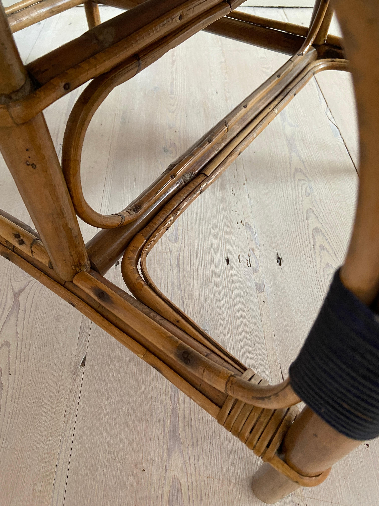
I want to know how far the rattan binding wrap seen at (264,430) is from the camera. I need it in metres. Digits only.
0.356
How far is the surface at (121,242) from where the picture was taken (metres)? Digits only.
0.451
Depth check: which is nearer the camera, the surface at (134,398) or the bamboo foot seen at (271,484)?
bamboo foot seen at (271,484)
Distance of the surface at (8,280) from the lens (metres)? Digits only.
0.604
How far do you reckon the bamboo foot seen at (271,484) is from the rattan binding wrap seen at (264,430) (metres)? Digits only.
0.084
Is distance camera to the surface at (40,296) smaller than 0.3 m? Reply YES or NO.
NO
